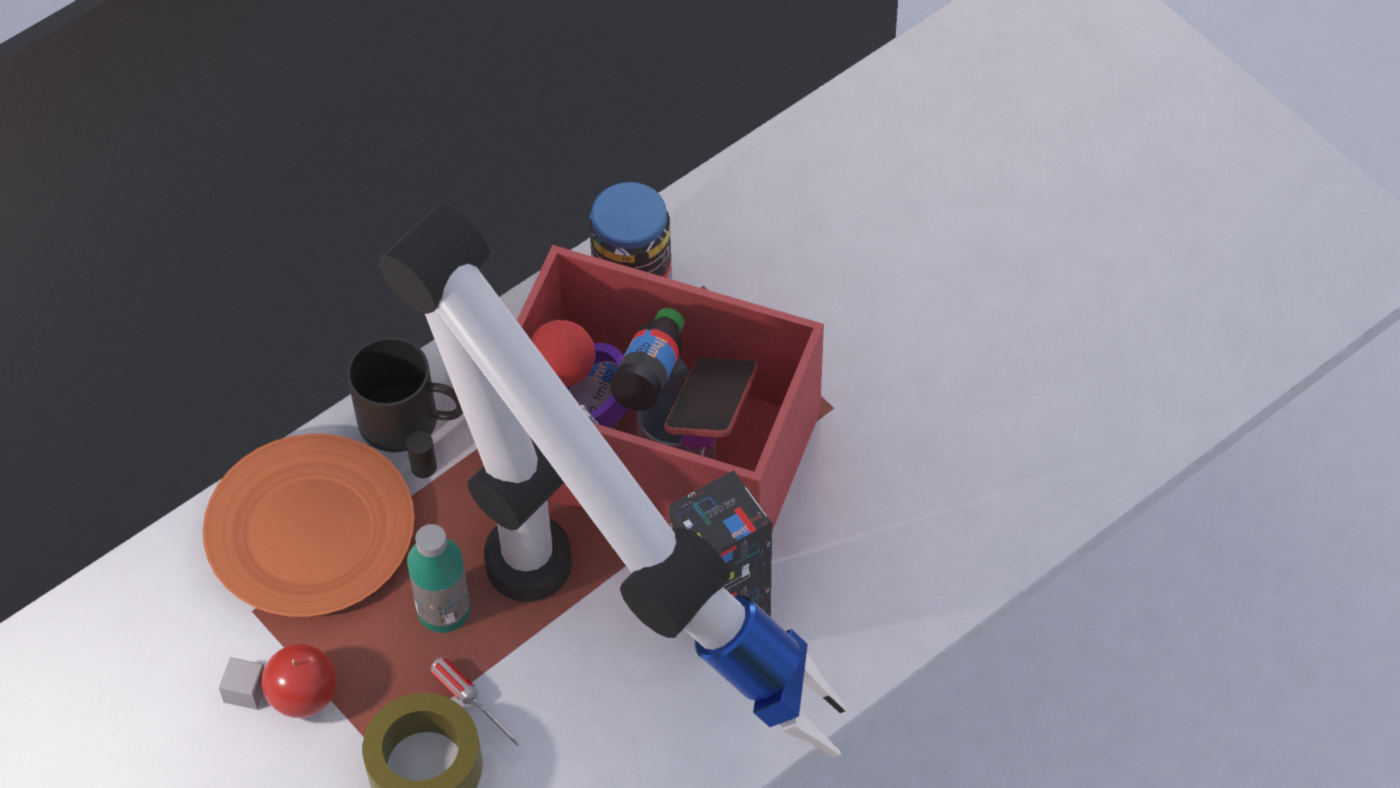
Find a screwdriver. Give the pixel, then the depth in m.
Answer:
(461, 687), 2.884 m

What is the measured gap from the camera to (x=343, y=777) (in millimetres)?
2856

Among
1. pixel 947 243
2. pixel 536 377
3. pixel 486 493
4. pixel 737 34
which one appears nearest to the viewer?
pixel 536 377

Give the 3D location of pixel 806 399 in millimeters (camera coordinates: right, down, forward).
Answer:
(111, 6, 2969)

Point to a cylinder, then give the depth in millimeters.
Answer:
(421, 454), 3003 millimeters

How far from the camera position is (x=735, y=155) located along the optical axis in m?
3.27

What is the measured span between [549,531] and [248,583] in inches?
12.68

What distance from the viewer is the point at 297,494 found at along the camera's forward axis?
9.939 ft

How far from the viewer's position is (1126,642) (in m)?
3.92

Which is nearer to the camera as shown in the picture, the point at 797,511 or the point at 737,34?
the point at 797,511

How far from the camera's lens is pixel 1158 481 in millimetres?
3029

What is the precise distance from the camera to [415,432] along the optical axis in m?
3.02

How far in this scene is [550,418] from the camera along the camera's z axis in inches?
101.11

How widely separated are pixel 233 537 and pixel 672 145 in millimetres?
1046

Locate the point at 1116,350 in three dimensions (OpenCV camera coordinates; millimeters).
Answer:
(455, -47, 3120)

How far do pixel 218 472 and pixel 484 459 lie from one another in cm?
92.2

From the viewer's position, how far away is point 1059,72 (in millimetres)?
3330

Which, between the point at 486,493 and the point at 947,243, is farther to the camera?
the point at 947,243

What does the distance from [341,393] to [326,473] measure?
65.0 centimetres
